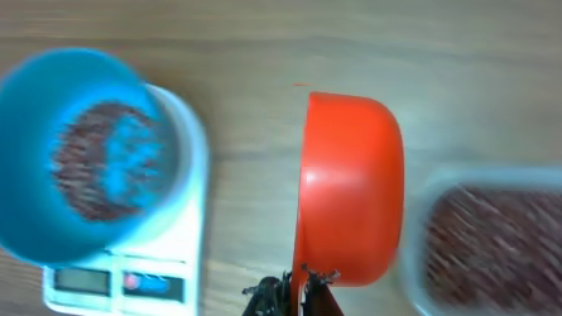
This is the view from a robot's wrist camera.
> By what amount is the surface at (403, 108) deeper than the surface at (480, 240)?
The surface at (403, 108) is farther by 6.8 centimetres.
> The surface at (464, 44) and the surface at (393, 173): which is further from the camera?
That would be the surface at (464, 44).
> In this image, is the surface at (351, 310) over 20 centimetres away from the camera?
Yes.
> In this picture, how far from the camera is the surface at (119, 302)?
I'd estimate 38.8 centimetres.
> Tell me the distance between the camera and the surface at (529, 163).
Maybe 33.1 centimetres.
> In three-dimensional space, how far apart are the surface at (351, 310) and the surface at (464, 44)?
They're about 25.4 centimetres apart.
